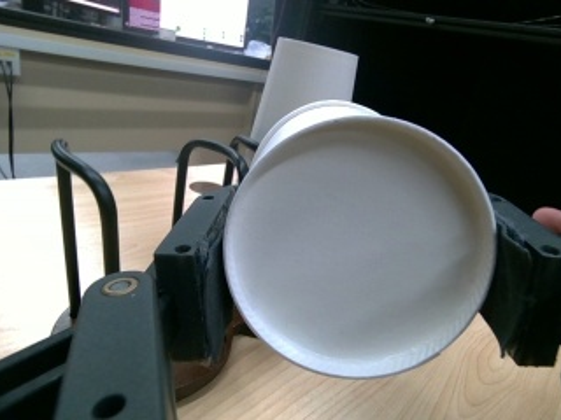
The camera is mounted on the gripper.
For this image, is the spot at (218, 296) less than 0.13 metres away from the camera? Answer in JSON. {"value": true}
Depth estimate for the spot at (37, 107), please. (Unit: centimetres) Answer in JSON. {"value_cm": 139.7}
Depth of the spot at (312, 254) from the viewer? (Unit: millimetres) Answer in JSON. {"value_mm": 86}
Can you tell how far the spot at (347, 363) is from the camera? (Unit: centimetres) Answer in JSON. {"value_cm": 8.5}
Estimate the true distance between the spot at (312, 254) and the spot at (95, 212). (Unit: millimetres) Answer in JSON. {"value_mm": 376}
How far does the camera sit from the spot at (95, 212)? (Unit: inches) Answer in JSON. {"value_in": 16.0}
